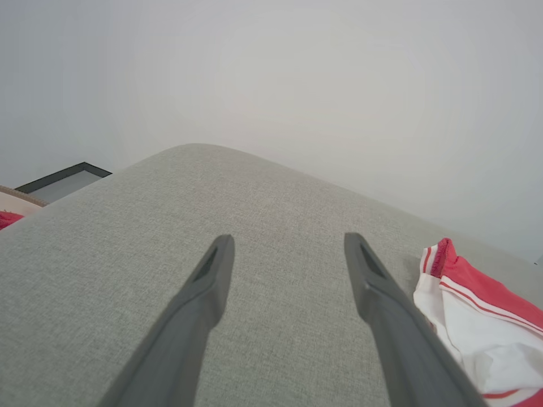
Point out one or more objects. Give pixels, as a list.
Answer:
- white sleeve (497, 350)

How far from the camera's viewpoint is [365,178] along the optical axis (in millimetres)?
698

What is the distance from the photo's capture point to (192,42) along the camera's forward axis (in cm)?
68.4

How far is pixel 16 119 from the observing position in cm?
75.5

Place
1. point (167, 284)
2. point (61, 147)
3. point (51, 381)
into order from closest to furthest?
point (51, 381), point (167, 284), point (61, 147)

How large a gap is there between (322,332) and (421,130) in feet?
1.802

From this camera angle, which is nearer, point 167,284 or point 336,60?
point 167,284

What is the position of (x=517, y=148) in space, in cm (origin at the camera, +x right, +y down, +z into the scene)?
(53.5, -11.9, 55.2)

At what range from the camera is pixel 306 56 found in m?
0.610

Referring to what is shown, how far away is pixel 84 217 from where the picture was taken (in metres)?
0.299

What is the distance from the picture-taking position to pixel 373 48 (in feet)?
1.827

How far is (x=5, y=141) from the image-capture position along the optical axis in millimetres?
761

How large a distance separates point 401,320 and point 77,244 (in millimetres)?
290

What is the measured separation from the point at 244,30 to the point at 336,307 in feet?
2.085

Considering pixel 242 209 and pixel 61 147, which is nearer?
pixel 242 209

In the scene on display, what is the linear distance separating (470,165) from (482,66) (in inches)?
8.38

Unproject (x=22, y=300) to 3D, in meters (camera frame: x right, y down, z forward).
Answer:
(-0.186, 0.072, 0.215)

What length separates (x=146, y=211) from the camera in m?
0.319
